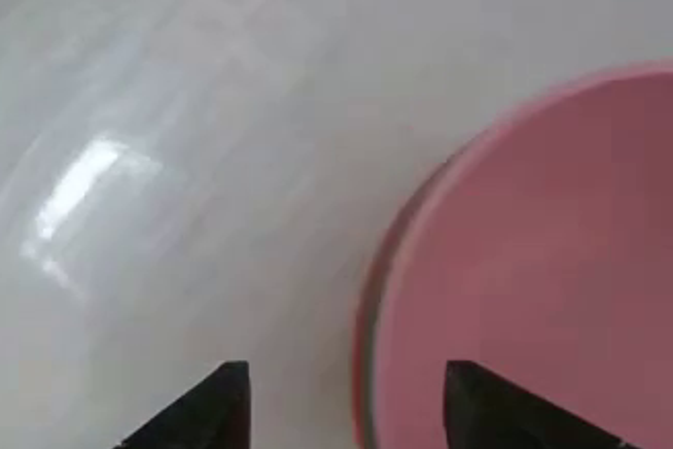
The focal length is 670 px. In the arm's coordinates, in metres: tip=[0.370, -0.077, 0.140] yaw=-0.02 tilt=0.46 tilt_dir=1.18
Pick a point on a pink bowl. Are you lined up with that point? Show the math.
Pink bowl: at (663, 250)
Spot straight below the gripper: (249, 359)
Gap right in the image ≈ 0.128 m
Gap up in the image ≈ 0.037 m
Image right, in the arm's axes = (cos(yaw), sin(yaw)) = (cos(-0.02), sin(-0.02)) = (1.000, -0.020)
Image up, in the arm's axes = (-sin(yaw), cos(yaw)) = (0.020, 1.000)
Move = gap right · image right + gap up · image up = 0.128 · (1.000, -0.020) + 0.037 · (0.020, 1.000) = (0.129, 0.034) m
Goal = tip + move = (0.370, -0.077) + (0.129, 0.034) = (0.499, -0.043) m
Length of the move = √(0.129² + 0.034²) = 0.133 m
Lined up (within 0.02 m)? 0.133 ≥ 0.02, so no
